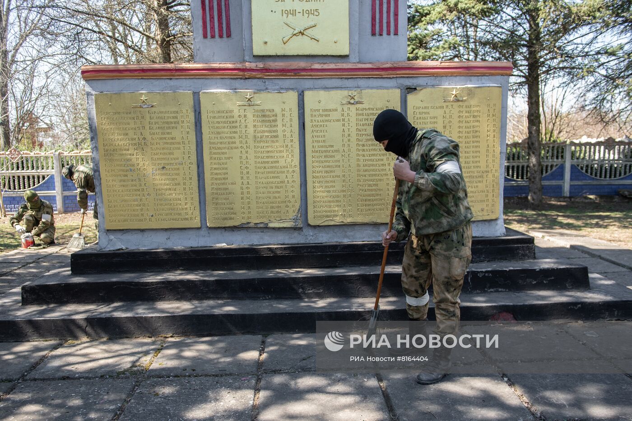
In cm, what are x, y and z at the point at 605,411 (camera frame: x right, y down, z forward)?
(172, 119, 282)

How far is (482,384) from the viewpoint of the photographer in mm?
3195

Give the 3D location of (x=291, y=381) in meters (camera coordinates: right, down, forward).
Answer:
(-0.17, 1.19, 3.30)

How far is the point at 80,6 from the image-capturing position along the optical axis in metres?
13.2

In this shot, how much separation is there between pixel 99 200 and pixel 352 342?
10.2ft

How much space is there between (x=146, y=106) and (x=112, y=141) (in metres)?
0.52

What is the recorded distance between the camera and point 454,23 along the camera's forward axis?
462 inches

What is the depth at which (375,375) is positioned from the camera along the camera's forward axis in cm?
337

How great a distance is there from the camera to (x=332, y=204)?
16.9 feet

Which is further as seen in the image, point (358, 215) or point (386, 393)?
point (358, 215)

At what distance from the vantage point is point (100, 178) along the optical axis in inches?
199

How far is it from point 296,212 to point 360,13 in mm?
2394

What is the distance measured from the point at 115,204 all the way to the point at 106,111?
3.21 ft

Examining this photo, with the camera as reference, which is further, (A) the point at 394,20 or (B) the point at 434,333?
(A) the point at 394,20

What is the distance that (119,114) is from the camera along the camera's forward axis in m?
4.97

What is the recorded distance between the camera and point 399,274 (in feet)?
15.1

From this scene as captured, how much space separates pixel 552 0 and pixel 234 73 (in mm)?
8485

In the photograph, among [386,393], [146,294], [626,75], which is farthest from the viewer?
[626,75]

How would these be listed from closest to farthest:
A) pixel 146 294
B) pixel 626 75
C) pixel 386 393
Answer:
1. pixel 386 393
2. pixel 146 294
3. pixel 626 75

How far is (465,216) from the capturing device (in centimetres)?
320

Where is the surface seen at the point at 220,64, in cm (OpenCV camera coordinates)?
(-100, -153, 497)

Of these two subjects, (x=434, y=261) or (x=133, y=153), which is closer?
(x=434, y=261)

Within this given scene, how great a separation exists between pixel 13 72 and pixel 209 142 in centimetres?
1656
